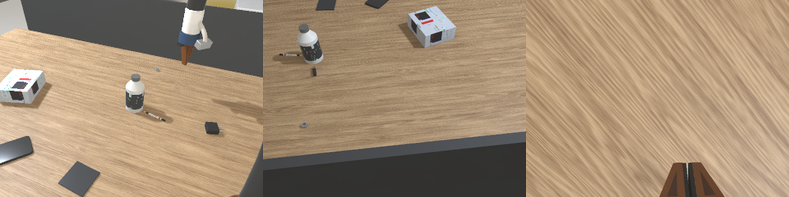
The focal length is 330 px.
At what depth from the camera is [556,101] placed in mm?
223

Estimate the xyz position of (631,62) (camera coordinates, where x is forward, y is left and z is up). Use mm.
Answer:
(214, 17, 24)

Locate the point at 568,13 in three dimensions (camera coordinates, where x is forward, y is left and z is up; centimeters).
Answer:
(20.5, 5.5, 5.3)

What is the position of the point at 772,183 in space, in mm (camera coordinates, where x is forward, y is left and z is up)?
(240, -86, -64)

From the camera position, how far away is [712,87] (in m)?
0.218

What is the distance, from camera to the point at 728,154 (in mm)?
233

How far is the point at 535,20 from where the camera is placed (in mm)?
207

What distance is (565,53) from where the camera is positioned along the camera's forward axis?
21.3 cm

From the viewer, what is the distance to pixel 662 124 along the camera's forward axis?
0.227 metres

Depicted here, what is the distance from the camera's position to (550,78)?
21.8 cm

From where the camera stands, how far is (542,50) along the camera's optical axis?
0.213 metres

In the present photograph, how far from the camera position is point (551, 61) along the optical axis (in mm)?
215
